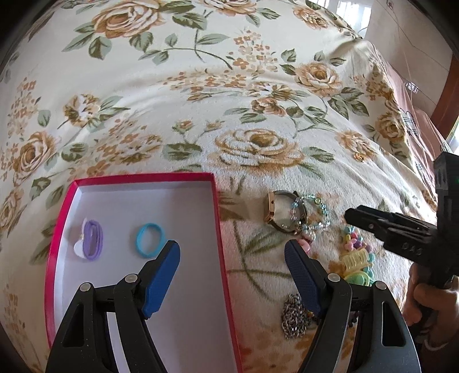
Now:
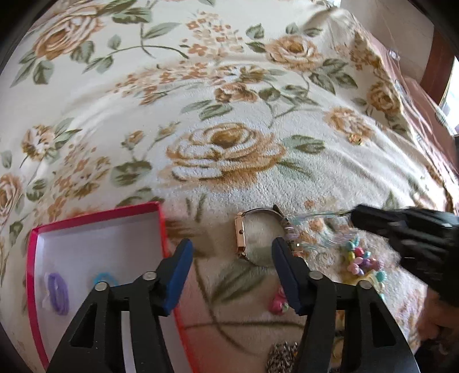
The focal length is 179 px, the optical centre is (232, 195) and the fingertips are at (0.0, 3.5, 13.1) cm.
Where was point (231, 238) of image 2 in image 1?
[262, 209]
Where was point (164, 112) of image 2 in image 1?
[209, 111]
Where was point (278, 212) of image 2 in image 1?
[297, 196]
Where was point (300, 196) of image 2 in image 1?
[312, 189]
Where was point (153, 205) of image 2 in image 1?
[209, 176]
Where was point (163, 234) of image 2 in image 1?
[216, 199]
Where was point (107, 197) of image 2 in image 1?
[158, 166]
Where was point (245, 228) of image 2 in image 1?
[274, 202]
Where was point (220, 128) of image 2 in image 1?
[257, 132]
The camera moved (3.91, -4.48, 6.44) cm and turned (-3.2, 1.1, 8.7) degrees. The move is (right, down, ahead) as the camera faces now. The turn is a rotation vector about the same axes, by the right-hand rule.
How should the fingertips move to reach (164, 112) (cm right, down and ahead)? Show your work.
In image 1: (209, 111)
Lens distortion: too large to triangulate
Depth by eye ~ 28.0 cm
Right of the camera ~ -12.2 cm
Down from the camera ~ -14.9 cm
From the fingertips = (right, down, depth) - fingertips = (-12.2, -14.9, 28.0) - (0.0, 3.5, 13.1) = (-12.2, -18.4, 14.9) cm
Between the fingers? no
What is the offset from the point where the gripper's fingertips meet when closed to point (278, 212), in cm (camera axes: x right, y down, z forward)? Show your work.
In image 1: (297, 196)
Lens distortion: small
With the camera's turn undone = (297, 196) rotated by (3.2, -1.1, -8.7) degrees = (292, 177)
Shift in y = 177 - 212 = -35 px
Pixels from centre = 177 - 195 = -18 px
Depth = (focal length * move down - pixels from centre * move ahead) / shift = (179 * (-4.48) - (-18) * 6.44) / (-35) = (-801.92 - (-115.92)) / (-35) = -686 / (-35) = 19.6 cm
Right of the camera ~ 5.3 cm
Down from the camera ~ 1.9 cm
From the fingertips = (right, down, depth) - fingertips = (5.3, 1.9, 19.6) - (0.0, 3.5, 13.1) = (5.3, -1.6, 6.5) cm
Between the fingers? no
